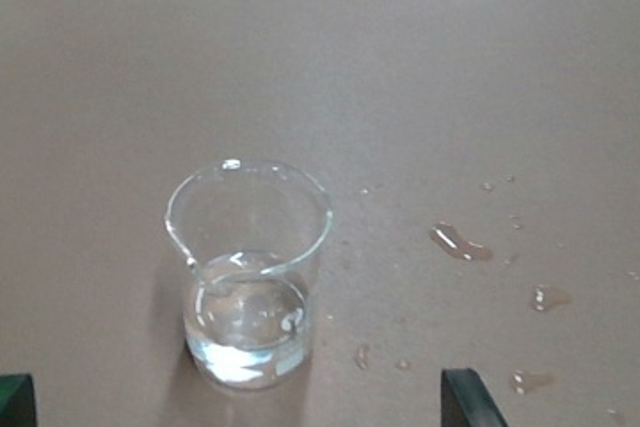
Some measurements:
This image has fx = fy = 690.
1. distance from fingertips to the cup at (249, 223)? Tell me briefly.
The fingertips are 0.074 m from the cup at (249, 223).
